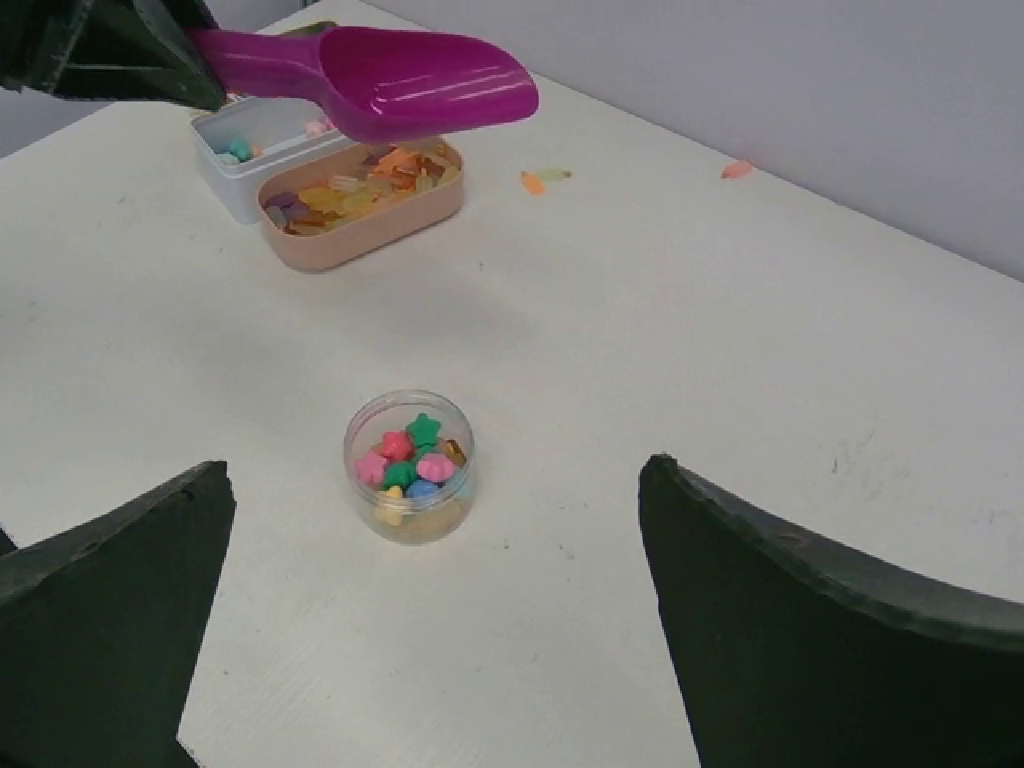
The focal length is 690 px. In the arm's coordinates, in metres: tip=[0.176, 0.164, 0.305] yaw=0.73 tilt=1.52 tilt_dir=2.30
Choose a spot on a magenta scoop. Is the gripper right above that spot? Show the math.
Magenta scoop: pixel (402, 87)
Spot straight below the gripper: (444, 735)
Offset right in the picture ≈ -0.018 m
Offset up in the picture ≈ 0.250 m
Picture right, in the arm's axes = (cos(yaw), sin(yaw)) = (cos(0.73), sin(0.73)) = (0.745, 0.667)
Picture up, in the arm's axes = (-sin(yaw), cos(yaw)) = (-0.667, 0.745)
Move = offset right · picture right + offset up · picture up = -0.018 · (0.745, 0.667) + 0.250 · (-0.667, 0.745) = (-0.180, 0.174) m
Target = tip + move = (0.176, 0.164) + (-0.180, 0.174) = (-0.004, 0.338) m
Length of the move = √((-0.180)² + 0.174²) = 0.250 m
Lined up (within 0.02 m)? 0.250 ≥ 0.02, so no
